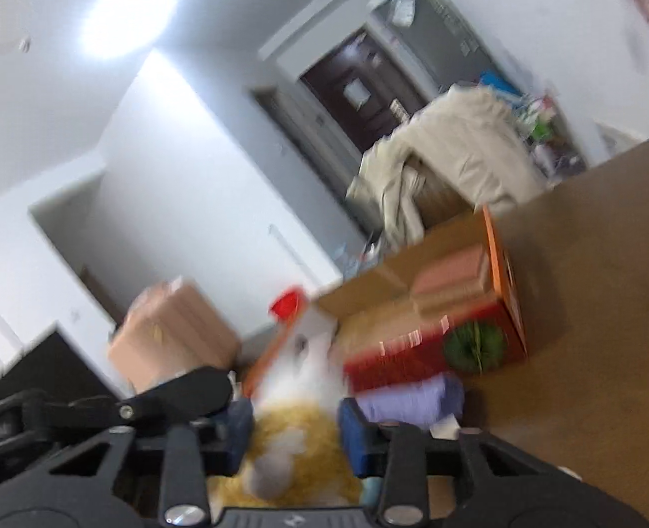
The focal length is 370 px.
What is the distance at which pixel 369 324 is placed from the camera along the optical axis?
53.4 cm

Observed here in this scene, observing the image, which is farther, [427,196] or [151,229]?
[151,229]

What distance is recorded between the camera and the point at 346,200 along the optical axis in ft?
12.76

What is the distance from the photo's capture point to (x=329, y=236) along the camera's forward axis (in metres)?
3.18

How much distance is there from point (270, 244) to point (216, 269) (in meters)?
0.66

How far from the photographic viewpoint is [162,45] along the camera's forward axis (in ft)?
8.46

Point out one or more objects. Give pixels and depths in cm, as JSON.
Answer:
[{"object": "pink suitcase", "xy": [175, 338], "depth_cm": 68.9}, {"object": "red cardboard box", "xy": [470, 338], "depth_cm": 28.3}, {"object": "black paper bag", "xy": [45, 368], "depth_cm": 44.9}, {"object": "yellow-and-white plush toy", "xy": [300, 438], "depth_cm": 11.8}, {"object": "beige coat", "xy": [455, 158], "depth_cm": 99.1}]

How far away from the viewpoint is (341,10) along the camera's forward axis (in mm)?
3765

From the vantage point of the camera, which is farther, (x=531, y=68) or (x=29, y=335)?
(x=29, y=335)

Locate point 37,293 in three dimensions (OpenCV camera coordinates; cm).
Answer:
(-216.9, 14.3, 221.4)

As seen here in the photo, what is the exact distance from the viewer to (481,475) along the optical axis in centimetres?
6.2

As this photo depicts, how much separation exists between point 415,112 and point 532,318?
4.42 metres

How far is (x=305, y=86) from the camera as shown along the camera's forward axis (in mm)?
4426

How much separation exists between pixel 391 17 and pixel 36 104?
104.67 inches

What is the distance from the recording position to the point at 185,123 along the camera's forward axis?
2.78 meters

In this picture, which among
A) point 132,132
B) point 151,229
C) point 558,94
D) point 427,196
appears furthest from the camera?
point 151,229

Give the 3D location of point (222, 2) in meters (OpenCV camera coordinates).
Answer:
(-0.808, -2.318, 2.566)

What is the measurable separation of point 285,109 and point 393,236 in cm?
329.1
